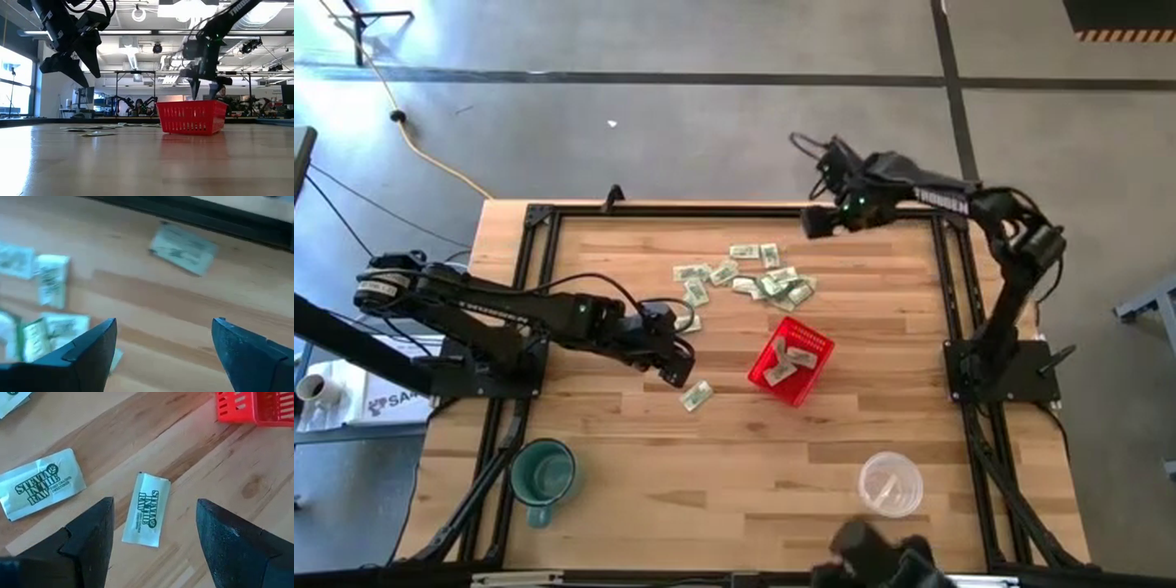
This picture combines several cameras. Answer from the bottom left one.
Operator: Sanity check: how long is the lone slip located at (147, 510) really?
A) 0.064 m
B) 0.032 m
C) 0.127 m
D) 0.016 m
Robot: A
